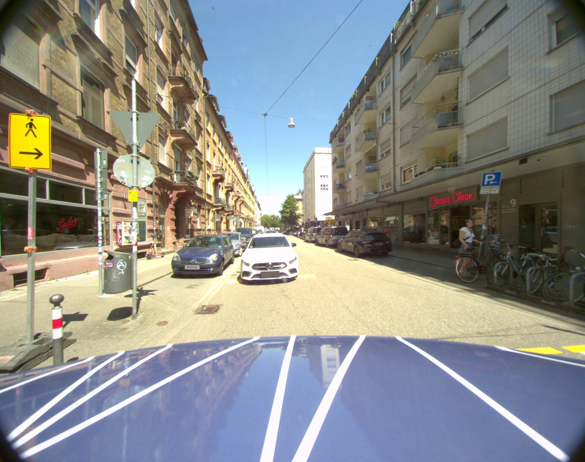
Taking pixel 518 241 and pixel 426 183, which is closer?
pixel 518 241

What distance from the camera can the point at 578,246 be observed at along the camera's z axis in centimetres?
665

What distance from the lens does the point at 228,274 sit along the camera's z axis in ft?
26.6

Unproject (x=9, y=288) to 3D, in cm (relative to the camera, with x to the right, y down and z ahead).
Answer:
(-720, 140, 521)

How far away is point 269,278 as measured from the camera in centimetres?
566

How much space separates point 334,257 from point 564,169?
9.16 m

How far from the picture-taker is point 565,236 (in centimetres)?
820

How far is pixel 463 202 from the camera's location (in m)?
10.5

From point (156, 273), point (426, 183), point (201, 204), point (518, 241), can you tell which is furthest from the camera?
point (201, 204)

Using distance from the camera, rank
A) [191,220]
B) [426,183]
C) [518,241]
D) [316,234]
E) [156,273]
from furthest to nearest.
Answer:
1. [316,234]
2. [191,220]
3. [426,183]
4. [518,241]
5. [156,273]

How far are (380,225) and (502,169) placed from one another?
1532 centimetres

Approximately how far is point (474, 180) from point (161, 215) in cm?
1674

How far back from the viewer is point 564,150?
218 inches

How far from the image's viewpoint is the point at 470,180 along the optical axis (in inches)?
345

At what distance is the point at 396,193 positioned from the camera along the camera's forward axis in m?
15.8

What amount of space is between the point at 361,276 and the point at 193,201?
575 inches

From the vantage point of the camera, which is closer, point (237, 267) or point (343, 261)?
point (237, 267)

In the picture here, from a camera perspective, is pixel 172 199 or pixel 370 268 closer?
pixel 370 268

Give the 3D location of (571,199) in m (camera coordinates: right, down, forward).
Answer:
(9.15, -1.13, 6.78)

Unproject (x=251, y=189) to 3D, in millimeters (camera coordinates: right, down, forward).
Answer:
(-12643, -13001, 61455)

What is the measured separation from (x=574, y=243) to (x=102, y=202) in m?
16.8

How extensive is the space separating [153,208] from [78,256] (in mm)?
4756

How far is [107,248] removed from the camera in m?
8.22
